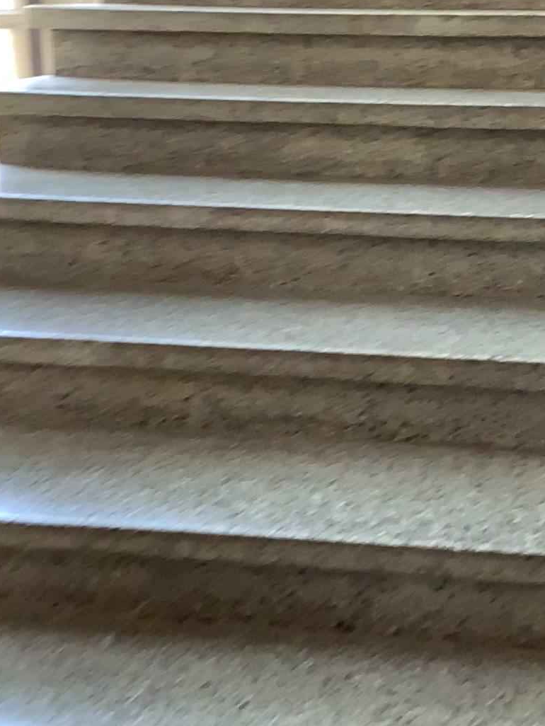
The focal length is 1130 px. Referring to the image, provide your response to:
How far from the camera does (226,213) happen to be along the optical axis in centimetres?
199

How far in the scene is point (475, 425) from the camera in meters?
1.70

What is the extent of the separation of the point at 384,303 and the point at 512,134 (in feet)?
1.52

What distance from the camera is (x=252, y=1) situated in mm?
2591

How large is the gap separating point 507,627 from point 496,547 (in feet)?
0.40

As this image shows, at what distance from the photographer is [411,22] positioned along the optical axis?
248 centimetres

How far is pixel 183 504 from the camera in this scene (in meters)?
1.58

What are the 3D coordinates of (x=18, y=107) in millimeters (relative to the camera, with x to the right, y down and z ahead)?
(-513, -519, 2299)

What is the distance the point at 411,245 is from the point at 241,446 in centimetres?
49

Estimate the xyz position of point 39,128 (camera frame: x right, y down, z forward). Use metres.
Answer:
(-0.47, -0.48, 2.32)

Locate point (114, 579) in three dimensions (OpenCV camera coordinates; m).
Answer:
(-0.21, 0.29, 1.55)

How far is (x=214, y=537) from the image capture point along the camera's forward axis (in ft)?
4.91

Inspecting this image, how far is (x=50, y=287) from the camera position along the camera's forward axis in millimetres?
2065

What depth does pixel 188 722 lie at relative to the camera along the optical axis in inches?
53.8

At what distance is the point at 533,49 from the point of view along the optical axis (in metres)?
2.42
